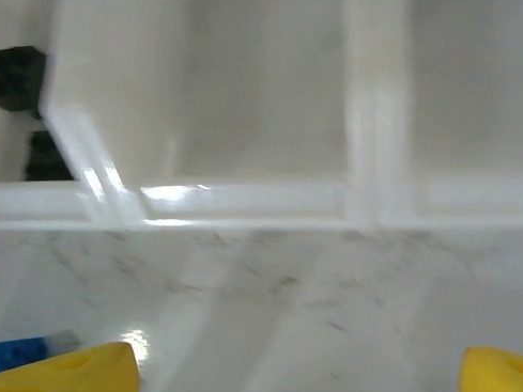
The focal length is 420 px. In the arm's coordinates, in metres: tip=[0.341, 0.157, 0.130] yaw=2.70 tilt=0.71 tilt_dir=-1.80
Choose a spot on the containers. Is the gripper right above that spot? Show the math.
Containers: at (382, 202)
Spot straight below the gripper: (344, 339)
Offset right in the picture: about 0.021 m
Offset up in the picture: about 0.056 m
Picture right, in the arm's axes = (cos(yaw), sin(yaw)) = (cos(2.70), sin(2.70)) = (-0.904, 0.427)
Picture up, in the arm's axes = (-sin(yaw), cos(yaw)) = (-0.427, -0.904)
Move = offset right * picture right + offset up * picture up = 0.021 * (-0.904, 0.427) + 0.056 * (-0.427, -0.904) = (-0.043, -0.042) m
New position = tip + move = (0.341, 0.157) + (-0.043, -0.042) = (0.298, 0.115) m
Distance to move = sqrt((-0.043)^2 + (-0.042)^2) = 0.060 m
Lined up (within 0.02 m)? 0.060 >= 0.02, so no
